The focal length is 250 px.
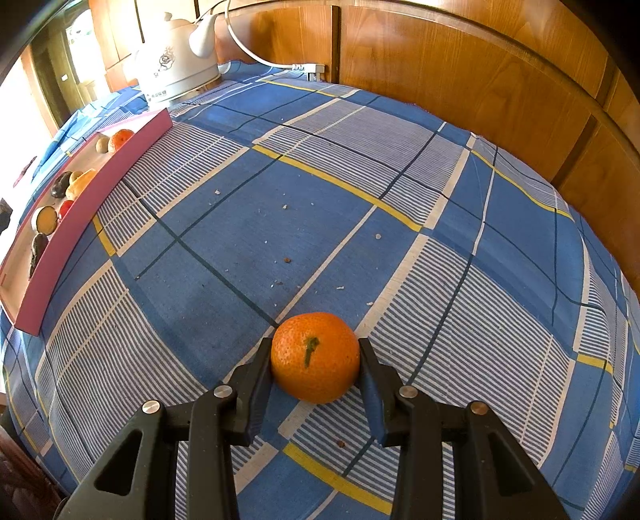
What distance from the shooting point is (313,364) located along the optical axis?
9.1cm

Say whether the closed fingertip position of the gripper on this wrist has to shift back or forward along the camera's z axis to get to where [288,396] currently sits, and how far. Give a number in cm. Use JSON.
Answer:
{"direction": "back", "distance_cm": 1.9}

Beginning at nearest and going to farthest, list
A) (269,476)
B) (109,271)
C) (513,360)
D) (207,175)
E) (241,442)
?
1. (241,442)
2. (269,476)
3. (513,360)
4. (109,271)
5. (207,175)

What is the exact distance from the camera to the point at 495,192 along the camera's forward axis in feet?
0.596

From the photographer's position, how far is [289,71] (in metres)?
0.329

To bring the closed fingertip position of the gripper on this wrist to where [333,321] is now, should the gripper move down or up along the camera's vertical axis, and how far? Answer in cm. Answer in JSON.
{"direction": "up", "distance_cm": 1.9}

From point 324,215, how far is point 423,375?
117 millimetres

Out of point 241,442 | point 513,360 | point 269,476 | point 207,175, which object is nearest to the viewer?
point 241,442

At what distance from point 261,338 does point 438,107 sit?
0.370 meters

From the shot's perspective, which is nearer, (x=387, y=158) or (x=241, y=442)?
(x=241, y=442)

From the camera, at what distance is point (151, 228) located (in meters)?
0.158

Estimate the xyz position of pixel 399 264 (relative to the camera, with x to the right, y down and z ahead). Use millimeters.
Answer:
(51, -9, 145)

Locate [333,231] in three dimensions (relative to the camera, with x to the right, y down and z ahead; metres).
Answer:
(0.012, -0.031, 0.156)

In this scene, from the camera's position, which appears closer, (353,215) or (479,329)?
(479,329)

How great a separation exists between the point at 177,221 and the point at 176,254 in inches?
1.23

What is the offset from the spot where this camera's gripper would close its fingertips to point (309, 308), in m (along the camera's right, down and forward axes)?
(-0.004, -0.021, 0.003)

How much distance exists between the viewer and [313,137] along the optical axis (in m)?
0.208

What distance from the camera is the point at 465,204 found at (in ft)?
0.561

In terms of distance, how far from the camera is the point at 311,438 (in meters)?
0.100

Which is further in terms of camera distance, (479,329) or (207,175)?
(207,175)

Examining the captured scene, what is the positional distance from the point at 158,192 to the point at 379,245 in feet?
0.626

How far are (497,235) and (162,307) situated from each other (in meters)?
0.250

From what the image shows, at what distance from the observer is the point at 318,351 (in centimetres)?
9.3

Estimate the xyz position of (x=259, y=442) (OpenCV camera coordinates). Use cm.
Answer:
(-2.7, 7.9, 9.8)

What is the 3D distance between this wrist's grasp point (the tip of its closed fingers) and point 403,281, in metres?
0.063

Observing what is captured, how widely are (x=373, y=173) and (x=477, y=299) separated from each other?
126 mm

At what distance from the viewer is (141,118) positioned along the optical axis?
22.0cm
